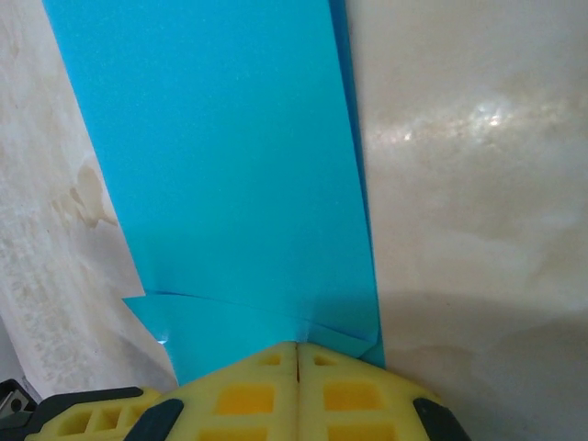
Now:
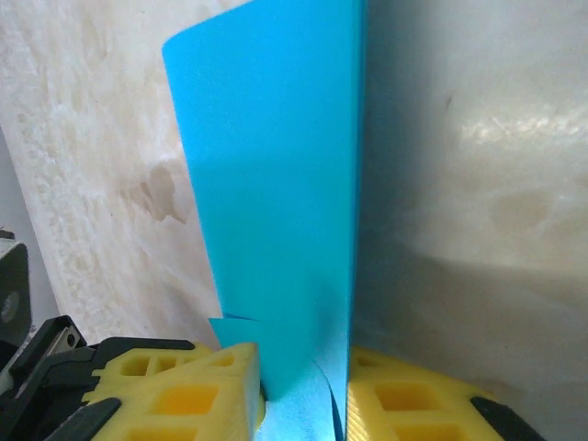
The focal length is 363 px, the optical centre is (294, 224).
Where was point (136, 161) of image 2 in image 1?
[62, 165]
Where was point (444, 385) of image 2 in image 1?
on the gripper
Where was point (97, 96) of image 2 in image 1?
[17, 99]
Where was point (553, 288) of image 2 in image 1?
[489, 222]
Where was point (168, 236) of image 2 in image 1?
[103, 243]
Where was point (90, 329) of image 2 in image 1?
[46, 364]
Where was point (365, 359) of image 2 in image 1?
on the gripper
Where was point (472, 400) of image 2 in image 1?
on the gripper
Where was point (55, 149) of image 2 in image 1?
out of view
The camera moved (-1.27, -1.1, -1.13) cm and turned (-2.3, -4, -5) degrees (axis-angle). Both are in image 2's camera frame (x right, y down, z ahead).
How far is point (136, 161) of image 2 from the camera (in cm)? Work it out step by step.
Match in image 1: (62, 165)
Lens distortion: small
Without the rotation = (62, 165) rotated by (2.3, 4, 5) degrees = (101, 134)
Shift in x = 101 − 136 = -35 px
Pixels from centre = 101 − 294 = -193 px
Depth = (focal length × move right − pixels from centre × move ahead) / shift = (363 × (-1.27) − (-193) × (-1.13)) / (-35) = (-461.01 − 218.09) / (-35) = -679.1 / (-35) = 19.4 cm
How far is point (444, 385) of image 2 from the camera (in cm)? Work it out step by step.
Match in image 1: it moves with the camera, so can't triangulate
Estimated depth ≈ 6.8 cm
